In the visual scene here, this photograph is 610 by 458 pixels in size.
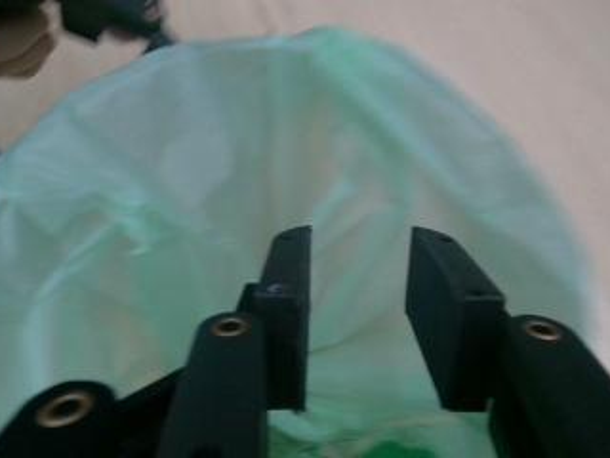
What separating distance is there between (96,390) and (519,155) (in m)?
0.32

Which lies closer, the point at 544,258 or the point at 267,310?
the point at 267,310

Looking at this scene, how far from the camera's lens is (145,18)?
18.1 centimetres

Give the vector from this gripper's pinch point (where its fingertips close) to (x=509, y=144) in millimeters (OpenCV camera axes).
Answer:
(142, -73, 194)

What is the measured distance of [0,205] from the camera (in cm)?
14.0

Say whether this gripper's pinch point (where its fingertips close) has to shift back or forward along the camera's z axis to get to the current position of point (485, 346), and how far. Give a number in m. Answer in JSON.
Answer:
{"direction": "back", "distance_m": 0.039}

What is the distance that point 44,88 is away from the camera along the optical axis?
32.0 centimetres

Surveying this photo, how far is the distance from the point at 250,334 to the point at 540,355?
4.5 centimetres

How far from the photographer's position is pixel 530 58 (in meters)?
0.34

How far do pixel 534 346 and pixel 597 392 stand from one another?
11 mm

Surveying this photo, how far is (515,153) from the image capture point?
303mm

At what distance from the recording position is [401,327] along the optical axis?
25.9 centimetres

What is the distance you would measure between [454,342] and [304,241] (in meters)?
0.04

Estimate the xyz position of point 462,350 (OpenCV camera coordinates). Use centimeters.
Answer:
(2.8, 2.2, 7.3)

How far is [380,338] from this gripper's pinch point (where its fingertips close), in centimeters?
16.0

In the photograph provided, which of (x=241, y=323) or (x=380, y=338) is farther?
(x=380, y=338)

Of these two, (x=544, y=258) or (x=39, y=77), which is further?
(x=39, y=77)

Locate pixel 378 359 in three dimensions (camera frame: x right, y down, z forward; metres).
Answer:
(0.045, 0.079, 0.249)

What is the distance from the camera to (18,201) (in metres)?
0.14

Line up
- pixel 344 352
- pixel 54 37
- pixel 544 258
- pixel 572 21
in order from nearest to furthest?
pixel 54 37 < pixel 344 352 < pixel 544 258 < pixel 572 21

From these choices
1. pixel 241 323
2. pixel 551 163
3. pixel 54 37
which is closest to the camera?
pixel 241 323

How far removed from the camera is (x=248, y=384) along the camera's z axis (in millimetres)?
56

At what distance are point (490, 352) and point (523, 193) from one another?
0.25 meters

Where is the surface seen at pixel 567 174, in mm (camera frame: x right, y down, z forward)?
(194, -40, 298)

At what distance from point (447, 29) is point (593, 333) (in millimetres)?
259

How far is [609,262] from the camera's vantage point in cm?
27.5

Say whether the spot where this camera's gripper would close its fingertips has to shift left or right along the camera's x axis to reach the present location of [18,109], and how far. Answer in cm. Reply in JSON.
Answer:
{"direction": "left", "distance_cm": 22.6}
